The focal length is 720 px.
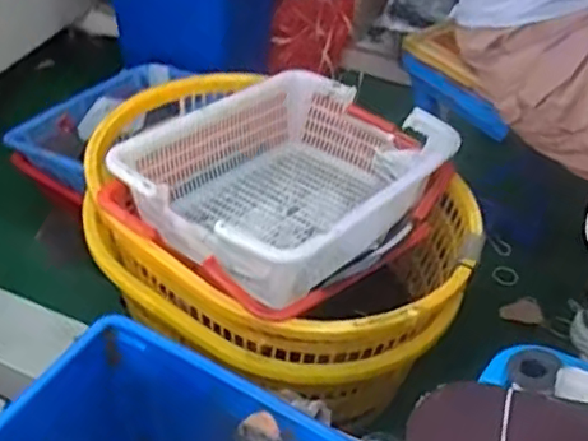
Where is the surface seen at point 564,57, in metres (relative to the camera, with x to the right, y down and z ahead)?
(0.353, -0.212, 0.940)

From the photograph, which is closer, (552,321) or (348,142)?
(348,142)

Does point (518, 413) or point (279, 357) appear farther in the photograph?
point (279, 357)

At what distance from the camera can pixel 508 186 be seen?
1434 millimetres

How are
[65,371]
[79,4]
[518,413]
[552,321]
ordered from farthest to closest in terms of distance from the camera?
1. [79,4]
2. [552,321]
3. [65,371]
4. [518,413]

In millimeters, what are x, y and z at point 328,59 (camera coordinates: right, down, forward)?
(88, -410, 1838)

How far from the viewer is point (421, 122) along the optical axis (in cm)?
112.8

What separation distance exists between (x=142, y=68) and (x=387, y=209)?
2.580ft

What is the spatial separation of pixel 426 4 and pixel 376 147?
64.6 cm

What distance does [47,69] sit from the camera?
5.921ft

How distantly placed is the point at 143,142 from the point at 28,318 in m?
0.39

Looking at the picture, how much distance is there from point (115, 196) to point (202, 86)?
0.30 metres

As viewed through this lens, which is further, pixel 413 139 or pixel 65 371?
pixel 413 139

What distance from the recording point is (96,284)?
1299 mm

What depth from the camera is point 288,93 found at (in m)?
1.24

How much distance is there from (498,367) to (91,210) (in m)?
0.61

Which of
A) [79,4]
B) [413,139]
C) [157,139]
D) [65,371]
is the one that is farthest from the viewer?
[79,4]

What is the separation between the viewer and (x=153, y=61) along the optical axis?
1.65m

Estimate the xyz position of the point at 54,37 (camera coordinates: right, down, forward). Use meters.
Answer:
(-0.583, -0.445, 1.766)

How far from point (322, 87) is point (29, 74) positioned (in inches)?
35.84

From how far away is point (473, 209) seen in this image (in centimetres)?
102.4

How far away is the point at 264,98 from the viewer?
3.886 ft

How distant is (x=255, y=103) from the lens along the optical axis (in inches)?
46.07
